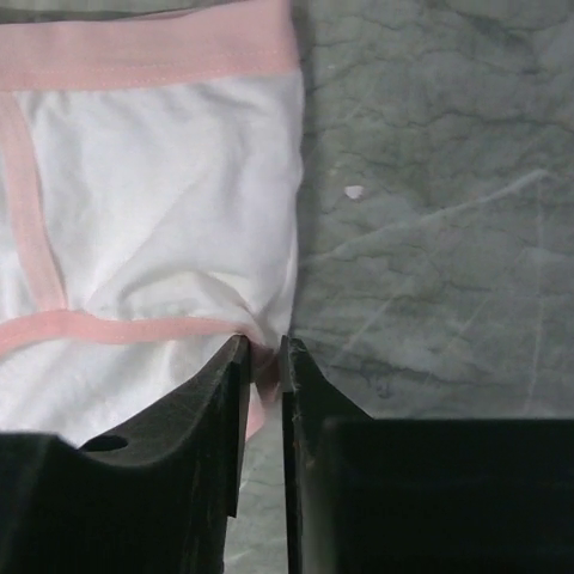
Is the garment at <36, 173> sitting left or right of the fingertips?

The garment at <36, 173> is positioned to the gripper's left.

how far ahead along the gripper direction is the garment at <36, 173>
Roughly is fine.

Looking down the gripper's axis, the fingertips are behind the garment at <36, 173> by 3 centimetres.

